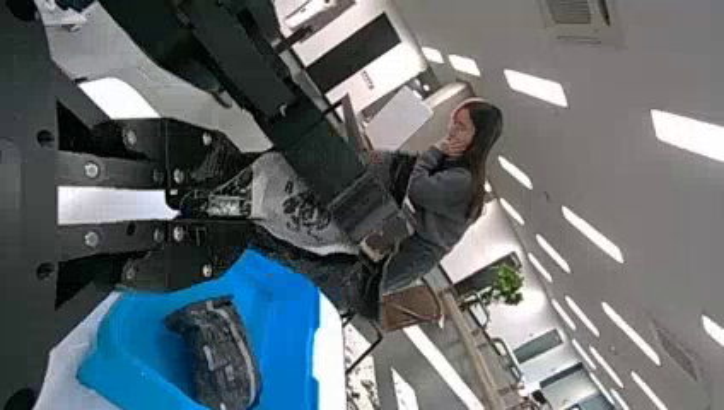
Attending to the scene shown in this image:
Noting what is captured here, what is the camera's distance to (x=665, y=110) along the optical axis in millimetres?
2608

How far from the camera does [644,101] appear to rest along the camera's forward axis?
2.750 meters

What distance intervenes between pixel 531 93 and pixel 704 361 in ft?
12.355

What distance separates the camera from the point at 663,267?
13.000 ft

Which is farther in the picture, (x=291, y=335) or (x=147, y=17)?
(x=291, y=335)

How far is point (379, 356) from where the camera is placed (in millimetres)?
2998

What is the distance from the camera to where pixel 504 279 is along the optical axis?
7719mm

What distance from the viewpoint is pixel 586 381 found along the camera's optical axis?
27.672ft

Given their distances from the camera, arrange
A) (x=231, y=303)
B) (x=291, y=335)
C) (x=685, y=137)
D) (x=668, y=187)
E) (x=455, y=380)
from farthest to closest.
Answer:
(x=455, y=380) > (x=668, y=187) > (x=685, y=137) > (x=291, y=335) > (x=231, y=303)

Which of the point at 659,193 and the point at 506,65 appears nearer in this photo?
the point at 659,193

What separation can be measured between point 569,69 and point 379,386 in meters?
3.233

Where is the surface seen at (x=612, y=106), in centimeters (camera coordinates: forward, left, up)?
(315.0, -209.3, 82.8)

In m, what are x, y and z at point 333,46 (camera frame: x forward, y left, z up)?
(7.349, 0.675, 3.110)

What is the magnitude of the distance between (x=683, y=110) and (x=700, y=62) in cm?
40.5

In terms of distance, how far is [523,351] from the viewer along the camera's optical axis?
828.8 cm

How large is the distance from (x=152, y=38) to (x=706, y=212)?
12.764 feet

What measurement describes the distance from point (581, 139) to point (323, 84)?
198.16 inches

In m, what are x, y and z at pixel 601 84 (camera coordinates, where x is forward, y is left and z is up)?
(3.105, -1.976, 1.004)

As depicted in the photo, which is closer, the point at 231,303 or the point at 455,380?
the point at 231,303

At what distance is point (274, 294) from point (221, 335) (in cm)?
20.9

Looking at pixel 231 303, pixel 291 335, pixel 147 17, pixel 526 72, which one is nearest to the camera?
pixel 147 17

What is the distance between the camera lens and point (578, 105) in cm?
366.2

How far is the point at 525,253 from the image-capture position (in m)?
7.909
